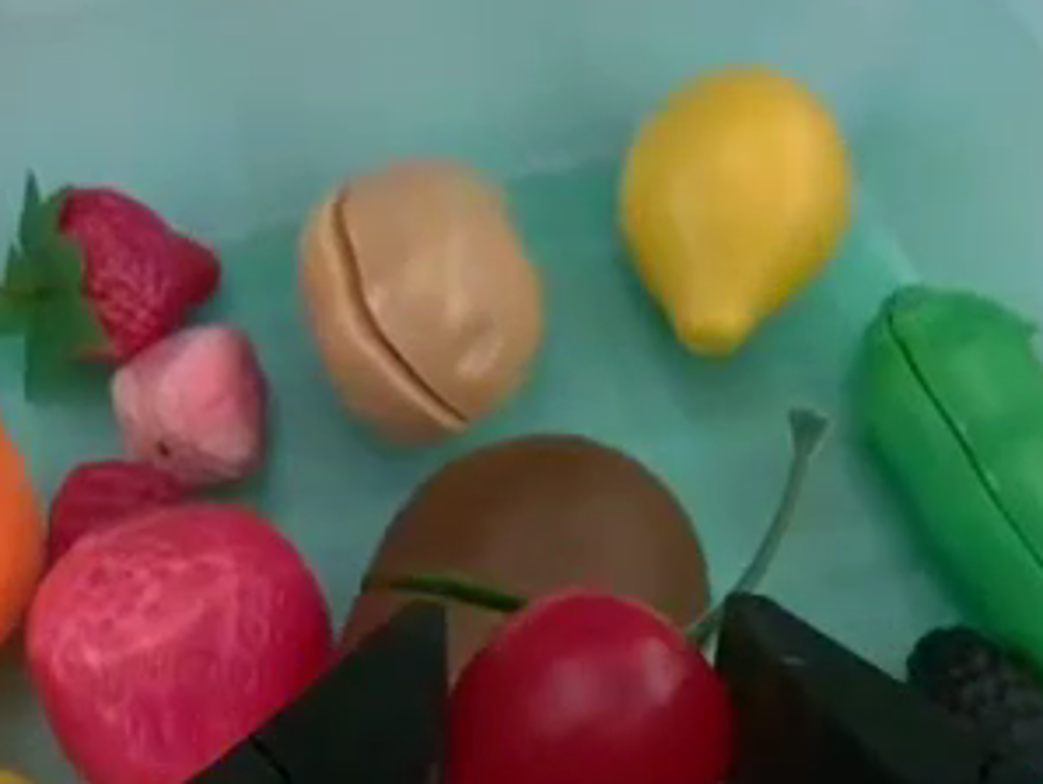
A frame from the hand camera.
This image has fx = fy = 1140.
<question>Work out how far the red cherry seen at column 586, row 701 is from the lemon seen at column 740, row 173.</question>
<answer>5 in</answer>
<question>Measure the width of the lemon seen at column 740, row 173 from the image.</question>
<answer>2 in</answer>
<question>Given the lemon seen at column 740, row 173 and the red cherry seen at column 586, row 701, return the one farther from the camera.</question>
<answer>The lemon</answer>
